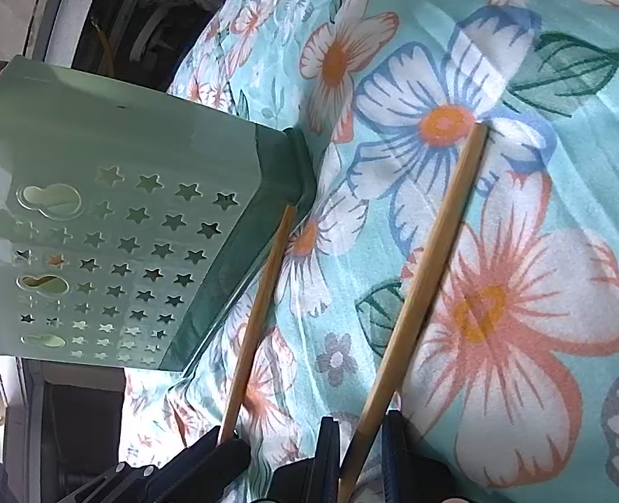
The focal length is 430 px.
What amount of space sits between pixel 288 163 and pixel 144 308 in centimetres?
11.0

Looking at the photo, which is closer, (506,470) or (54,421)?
(506,470)

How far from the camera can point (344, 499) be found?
0.364ft

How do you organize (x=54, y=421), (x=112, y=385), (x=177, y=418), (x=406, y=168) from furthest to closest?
(x=54, y=421), (x=112, y=385), (x=177, y=418), (x=406, y=168)

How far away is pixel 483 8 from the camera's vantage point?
3.88 inches

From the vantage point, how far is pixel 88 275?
0.189 m

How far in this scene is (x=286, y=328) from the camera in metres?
0.163

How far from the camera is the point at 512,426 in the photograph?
0.075 m

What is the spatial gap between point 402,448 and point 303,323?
6.9 cm

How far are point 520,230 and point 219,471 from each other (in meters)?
0.159

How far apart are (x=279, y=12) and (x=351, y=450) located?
0.241 metres

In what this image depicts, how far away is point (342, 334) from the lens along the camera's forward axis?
133 millimetres

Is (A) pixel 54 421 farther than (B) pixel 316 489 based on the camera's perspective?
Yes

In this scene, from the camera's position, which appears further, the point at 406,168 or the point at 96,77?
the point at 96,77

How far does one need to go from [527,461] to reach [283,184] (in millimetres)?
137

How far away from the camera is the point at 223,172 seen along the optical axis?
6.50 inches

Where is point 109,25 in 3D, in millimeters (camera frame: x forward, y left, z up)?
(739, 422, 484)

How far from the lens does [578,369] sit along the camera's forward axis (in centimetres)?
6.6

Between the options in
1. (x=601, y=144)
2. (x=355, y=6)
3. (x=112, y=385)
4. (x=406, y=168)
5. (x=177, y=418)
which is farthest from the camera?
(x=112, y=385)

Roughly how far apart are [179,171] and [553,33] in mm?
132

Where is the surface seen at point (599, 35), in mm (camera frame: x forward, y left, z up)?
(68, -59, 50)

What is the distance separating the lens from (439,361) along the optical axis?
0.318ft

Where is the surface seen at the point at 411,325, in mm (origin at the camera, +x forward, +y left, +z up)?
(105, -26, -19)
